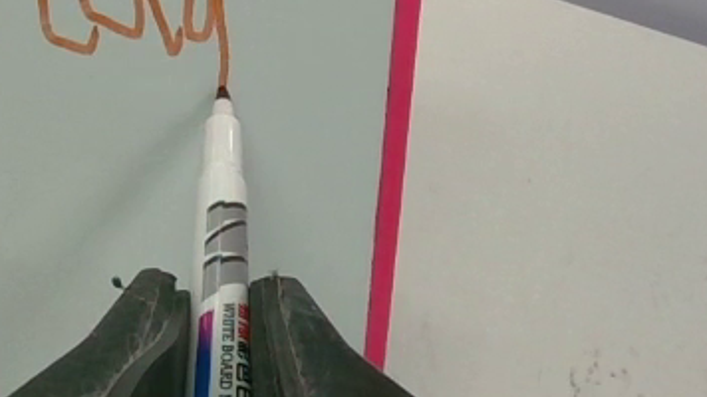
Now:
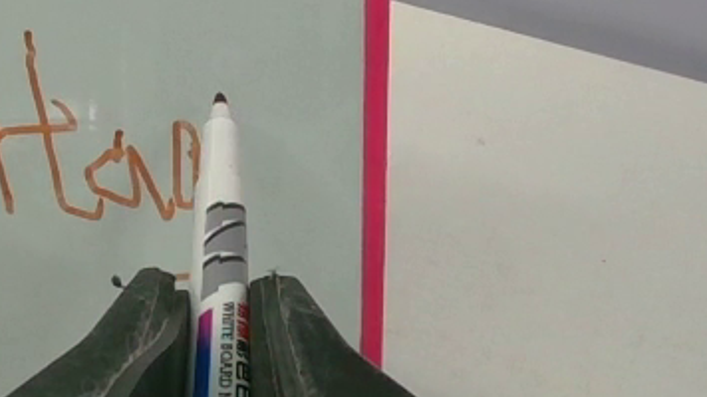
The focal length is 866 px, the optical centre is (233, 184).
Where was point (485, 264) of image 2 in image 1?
[412, 176]
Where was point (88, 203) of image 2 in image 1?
[79, 32]
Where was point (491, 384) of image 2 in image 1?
[430, 292]
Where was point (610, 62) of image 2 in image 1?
out of view
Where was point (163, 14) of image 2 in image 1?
out of view
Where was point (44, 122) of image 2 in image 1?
out of view
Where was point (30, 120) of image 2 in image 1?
out of view
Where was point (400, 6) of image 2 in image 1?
out of view
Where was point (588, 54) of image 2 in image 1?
out of view
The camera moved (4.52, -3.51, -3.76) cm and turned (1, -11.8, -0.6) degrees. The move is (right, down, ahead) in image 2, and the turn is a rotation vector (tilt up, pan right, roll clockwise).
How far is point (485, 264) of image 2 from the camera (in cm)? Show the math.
In image 1: (412, 176)
Lens distortion: small
Without the rotation = (412, 176) rotated by (-1, 11.8, 0.6) degrees = (609, 194)
Parallax in x = 609 − 485 = 124 px
Pixels from centre = 609 − 233 = 376 px
Depth = (focal length × move right − pixels from centre × move ahead) / parallax = (866 × 4.52 − 376 × (-3.76)) / 124 = (3914.32 − (-1413.76)) / 124 = 5328.08 / 124 = 43.0 cm
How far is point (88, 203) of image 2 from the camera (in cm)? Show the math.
In image 1: (79, 32)
Lens distortion: small
Without the rotation = (79, 32) rotated by (-1, 11.8, 0.6) degrees = (261, 49)
Parallax in x = 261 − 88 = 173 px
Pixels from centre = 261 − 233 = 28 px
Depth = (focal length × move right − pixels from centre × move ahead) / parallax = (866 × 4.52 − 28 × (-3.76)) / 173 = (3914.32 − (-105.28)) / 173 = 4019.6 / 173 = 23.2 cm
